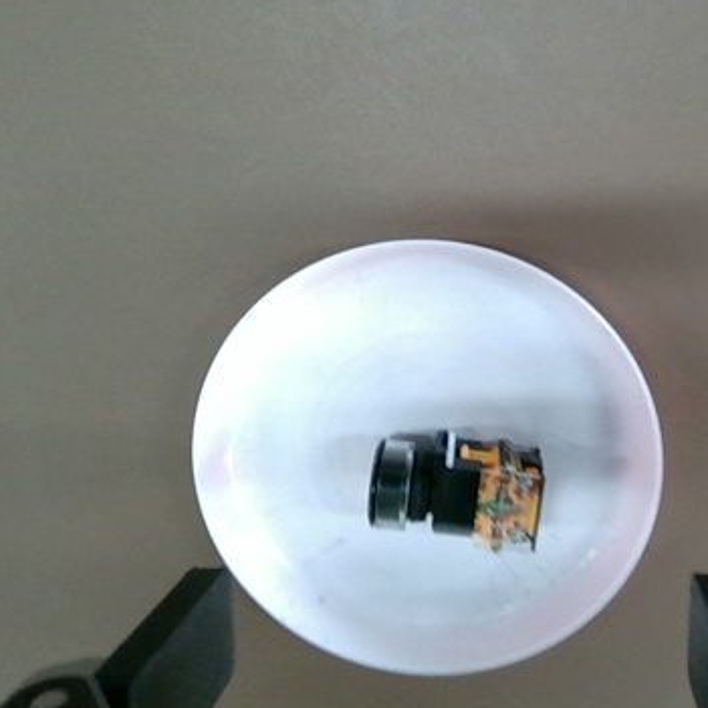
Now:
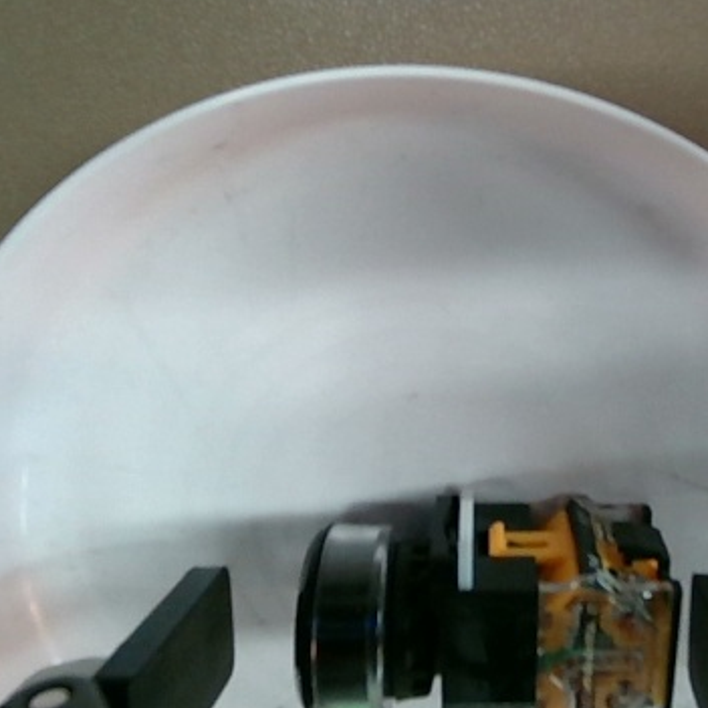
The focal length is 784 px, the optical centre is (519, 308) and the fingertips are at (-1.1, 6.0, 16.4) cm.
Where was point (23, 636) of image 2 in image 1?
[224, 482]
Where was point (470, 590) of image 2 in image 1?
[450, 468]
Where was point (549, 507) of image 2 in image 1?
[491, 443]
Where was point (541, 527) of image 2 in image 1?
[486, 450]
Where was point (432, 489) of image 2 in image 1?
[435, 429]
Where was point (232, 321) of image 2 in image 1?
[350, 338]
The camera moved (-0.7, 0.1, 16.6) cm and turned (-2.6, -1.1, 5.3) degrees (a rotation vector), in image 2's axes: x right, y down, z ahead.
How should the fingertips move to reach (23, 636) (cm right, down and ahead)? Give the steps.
Same point in image 1: (224, 482)
Lens distortion: small
With the camera's turn undone = (224, 482) rotated by (2.6, 1.1, -5.3) degrees = (259, 469)
Shift in x = 259 - 23 = 236 px
Pixels from centre = 259 - 519 = -260 px
Depth = (focal length * move right - pixels from centre * move ahead) / shift = (784 * (-0.7) - (-260) * 16.6) / 236 = (-548.8 - (-4316)) / 236 = 3767.2 / 236 = 16.0 cm
Right of the camera ≈ -10.3 cm
Down from the camera ≈ 6.8 cm
From the fingertips = (right, down, depth) - fingertips = (-10.3, 6.8, 16.0) - (-1.1, 6.0, 16.4) = (-9.2, 0.8, -0.4) cm
Would closing now pinch that exact spot? no
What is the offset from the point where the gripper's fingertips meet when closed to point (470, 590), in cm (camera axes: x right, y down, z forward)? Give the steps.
Same point in image 1: (450, 468)
Lens distortion: small
With the camera's turn undone = (450, 468) rotated by (2.6, 1.1, -5.3) degrees = (479, 436)
Shift in y = 436 - 590 = -154 px
Pixels from centre = 436 - 308 = 128 px
Depth = (focal length * move down - pixels from centre * move ahead) / shift = (784 * 0.1 - 128 * 16.6) / (-154) = (78.4 - 2124.8) / (-154) = -2046.4 / (-154) = 13.3 cm
Right of the camera = (x - centre x) * depth / focal length = (470 - 519) * 13.3 / 784 = -0.8 cm
Down from the camera = (y - centre y) * depth / focal length = (590 - 308) * 13.3 / 784 = 4.8 cm
From the fingertips = (right, down, depth) - fingertips = (-0.8, 4.8, 13.3) - (-1.1, 6.0, 16.4) = (0.3, -1.2, -3.1) cm
Would closing now pinch that exact spot? maybe
